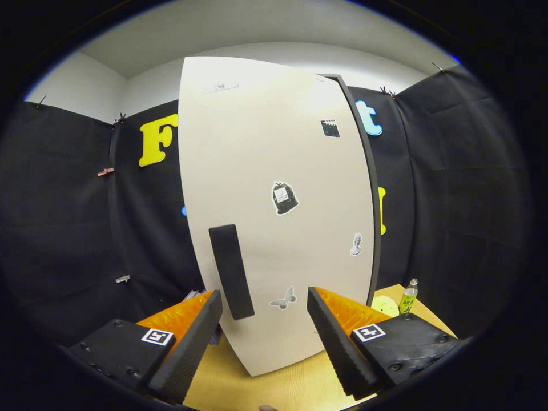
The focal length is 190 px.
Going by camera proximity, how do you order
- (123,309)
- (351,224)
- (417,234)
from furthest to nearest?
1. (417,234)
2. (123,309)
3. (351,224)

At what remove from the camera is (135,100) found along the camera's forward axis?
70.4cm

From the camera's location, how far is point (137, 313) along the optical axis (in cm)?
65.0

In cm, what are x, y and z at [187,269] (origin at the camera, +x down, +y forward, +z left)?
(34.9, 77.5, 40.9)

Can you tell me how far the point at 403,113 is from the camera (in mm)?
790

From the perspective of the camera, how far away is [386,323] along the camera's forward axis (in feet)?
0.211

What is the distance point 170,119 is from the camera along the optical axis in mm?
724

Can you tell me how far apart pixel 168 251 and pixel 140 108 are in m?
0.934

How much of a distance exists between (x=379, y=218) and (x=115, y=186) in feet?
3.529

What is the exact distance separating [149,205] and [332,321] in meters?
0.914

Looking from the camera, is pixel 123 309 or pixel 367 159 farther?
pixel 123 309

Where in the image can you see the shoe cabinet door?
[281, 217]

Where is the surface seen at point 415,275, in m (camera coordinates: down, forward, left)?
(0.464, 0.799, -0.860)

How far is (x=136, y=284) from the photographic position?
693 millimetres

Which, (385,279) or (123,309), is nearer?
(123,309)

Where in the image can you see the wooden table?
(258, 388)

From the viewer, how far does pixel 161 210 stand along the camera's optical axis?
0.761 meters

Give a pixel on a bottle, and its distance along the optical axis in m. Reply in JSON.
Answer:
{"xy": [409, 296], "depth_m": 0.415}

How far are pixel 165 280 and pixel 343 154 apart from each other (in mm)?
972

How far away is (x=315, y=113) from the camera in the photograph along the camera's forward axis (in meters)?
0.264
